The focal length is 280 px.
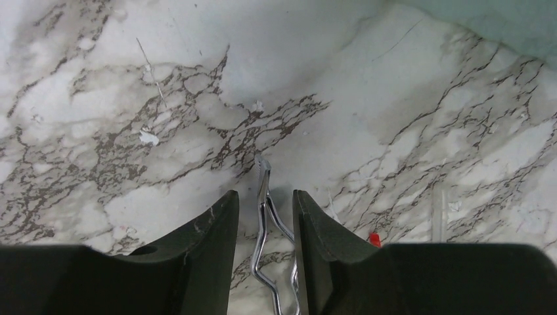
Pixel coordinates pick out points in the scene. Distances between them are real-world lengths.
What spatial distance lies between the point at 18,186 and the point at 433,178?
0.224m

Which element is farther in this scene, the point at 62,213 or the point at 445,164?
the point at 445,164

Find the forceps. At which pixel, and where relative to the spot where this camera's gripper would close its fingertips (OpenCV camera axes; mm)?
[265,216], offset (-2, 12, 12)

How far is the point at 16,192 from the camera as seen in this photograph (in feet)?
0.429

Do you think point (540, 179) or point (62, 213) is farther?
point (540, 179)

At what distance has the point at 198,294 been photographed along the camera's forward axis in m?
0.069

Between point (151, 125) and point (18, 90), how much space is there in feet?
0.178

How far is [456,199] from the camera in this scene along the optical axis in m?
0.189

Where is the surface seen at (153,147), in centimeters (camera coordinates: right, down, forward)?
(-6.3, -0.7, 13.9)

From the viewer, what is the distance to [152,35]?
0.126 meters

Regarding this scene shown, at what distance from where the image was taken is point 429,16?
0.150 m

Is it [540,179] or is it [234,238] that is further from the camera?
[540,179]

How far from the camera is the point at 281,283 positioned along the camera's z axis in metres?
0.176

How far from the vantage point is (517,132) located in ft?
0.608

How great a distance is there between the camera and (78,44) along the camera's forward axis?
0.397 feet

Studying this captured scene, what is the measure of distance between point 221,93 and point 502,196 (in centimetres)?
20.2

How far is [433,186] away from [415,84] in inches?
2.64

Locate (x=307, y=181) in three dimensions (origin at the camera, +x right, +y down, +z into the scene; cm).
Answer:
(1.5, 1.2, 16.1)
